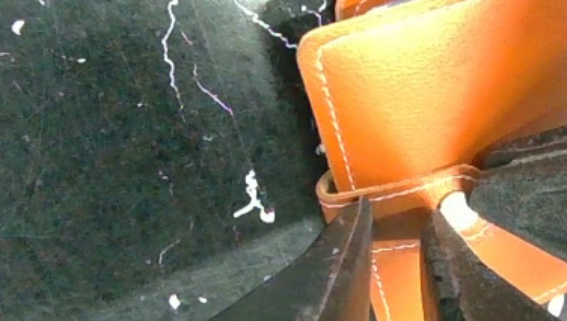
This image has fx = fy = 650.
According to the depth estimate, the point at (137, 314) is 15.9 cm from the camera.
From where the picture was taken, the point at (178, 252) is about 15.4 cm away.
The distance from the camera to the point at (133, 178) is 14.0 cm.
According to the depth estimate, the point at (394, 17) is 12.4 cm from the camera.
